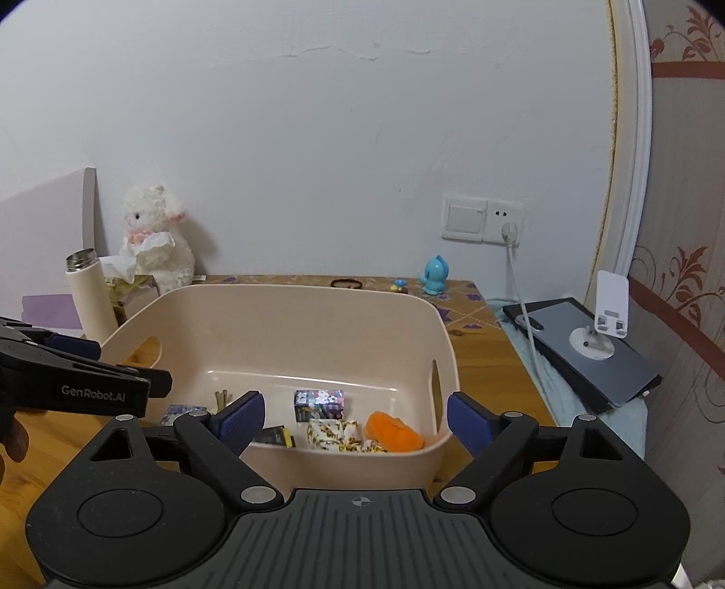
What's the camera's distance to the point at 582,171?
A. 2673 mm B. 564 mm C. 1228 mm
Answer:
B
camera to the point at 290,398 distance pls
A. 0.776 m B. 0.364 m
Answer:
B
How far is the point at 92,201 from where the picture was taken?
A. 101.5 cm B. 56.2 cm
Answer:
B
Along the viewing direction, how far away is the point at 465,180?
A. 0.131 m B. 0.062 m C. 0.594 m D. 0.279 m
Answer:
C
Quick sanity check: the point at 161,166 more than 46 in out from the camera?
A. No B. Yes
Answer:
A
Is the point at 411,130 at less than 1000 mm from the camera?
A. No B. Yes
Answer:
B
